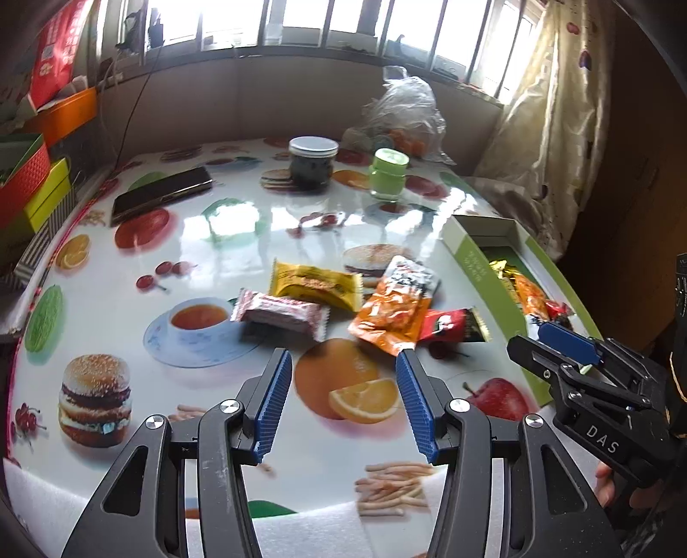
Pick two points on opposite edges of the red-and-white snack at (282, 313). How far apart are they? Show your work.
True span ≈ 7.5 cm
Opposite edges: (236, 302), (325, 324)
Span in pixels = sqrt((325 - 236)^2 + (324 - 302)^2) = 92 px
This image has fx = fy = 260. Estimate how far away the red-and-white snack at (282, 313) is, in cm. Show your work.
Depth = focal length * true span / span in pixels = 260 * 7.5 / 92 = 21.2 cm
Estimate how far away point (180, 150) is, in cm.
42.7
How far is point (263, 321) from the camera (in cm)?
19.7
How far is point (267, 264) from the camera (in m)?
0.248
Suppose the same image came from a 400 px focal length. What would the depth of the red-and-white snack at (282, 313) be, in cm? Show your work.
Depth = focal length * true span / span in pixels = 400 * 7.5 / 92 = 32.6 cm
